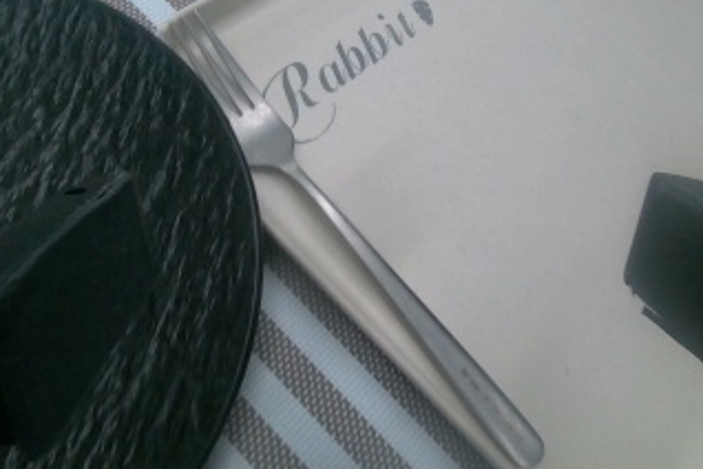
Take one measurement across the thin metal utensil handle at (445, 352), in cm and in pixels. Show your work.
Real span ≈ 13.0 cm
Edge pixels: (289, 165), (537, 462)
Span in the image = √((537 − 289)² + (462 − 165)²) = 387 px
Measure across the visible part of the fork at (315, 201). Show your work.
Real span ≈ 19.9 cm
Edge pixels: (171, 22), (529, 467)
Span in the image = √((529 − 171)² + (467 − 22)²) = 571 px
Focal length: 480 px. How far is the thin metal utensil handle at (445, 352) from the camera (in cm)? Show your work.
Distance from the camera = focal length × real span ÷ span in the image = 480 × 13.0 ÷ 387 = 16.1 cm
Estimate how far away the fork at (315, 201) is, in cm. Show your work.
Distance from the camera = focal length × real span ÷ span in the image = 480 × 19.9 ÷ 571 = 16.7 cm
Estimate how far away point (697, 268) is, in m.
0.075
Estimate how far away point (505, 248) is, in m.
0.182
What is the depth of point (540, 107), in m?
0.209
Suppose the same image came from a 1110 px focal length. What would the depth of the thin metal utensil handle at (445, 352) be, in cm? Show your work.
Distance from the camera = focal length × real span ÷ span in the image = 1110 × 13.0 ÷ 387 = 37.3 cm
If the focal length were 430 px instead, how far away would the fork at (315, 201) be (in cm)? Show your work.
Distance from the camera = focal length × real span ÷ span in the image = 430 × 19.9 ÷ 571 = 15.0 cm
